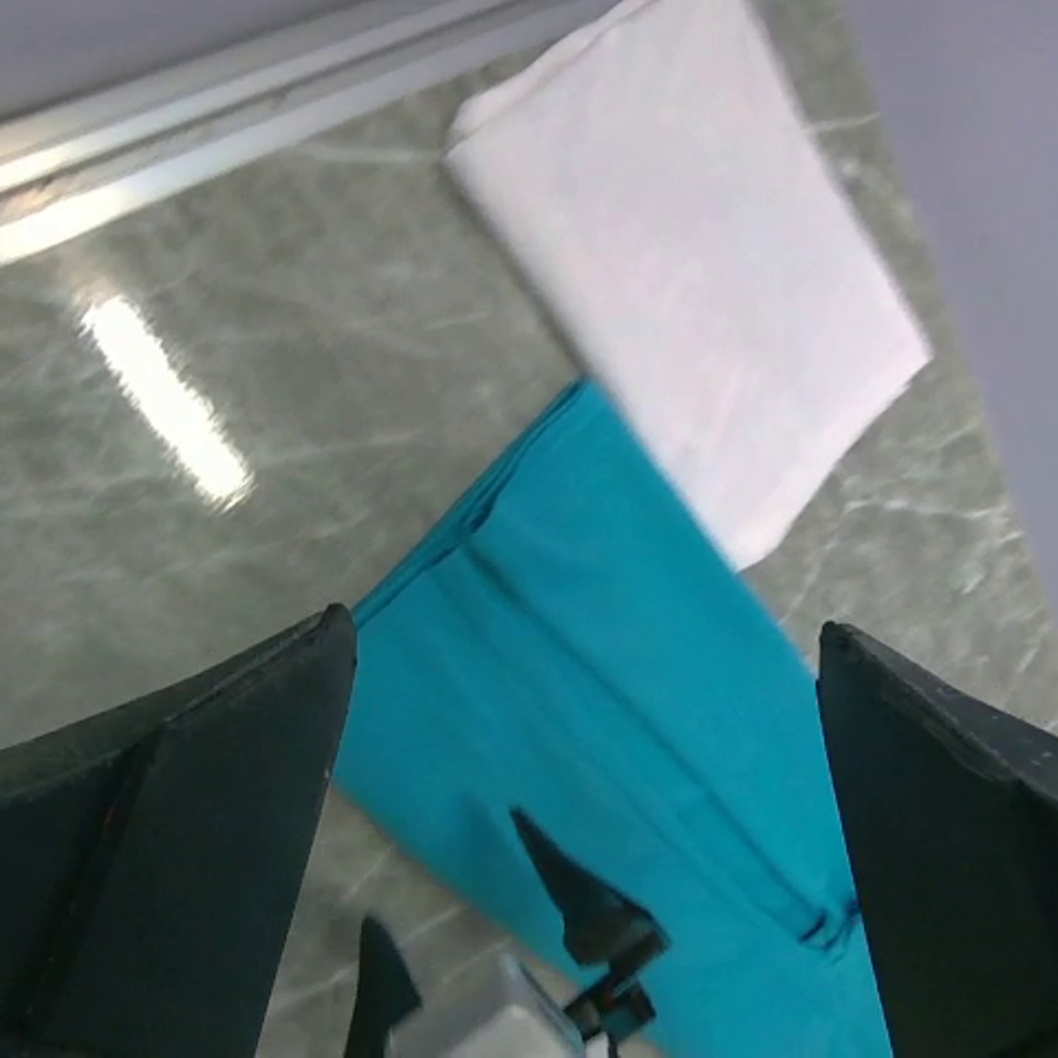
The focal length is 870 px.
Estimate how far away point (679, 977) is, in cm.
49.5
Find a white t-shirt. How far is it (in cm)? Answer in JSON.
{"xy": [688, 245], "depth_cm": 45.7}
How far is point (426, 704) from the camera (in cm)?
40.1
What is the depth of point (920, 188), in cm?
57.5
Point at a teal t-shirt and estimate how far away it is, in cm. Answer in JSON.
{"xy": [622, 730], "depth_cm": 46.4}
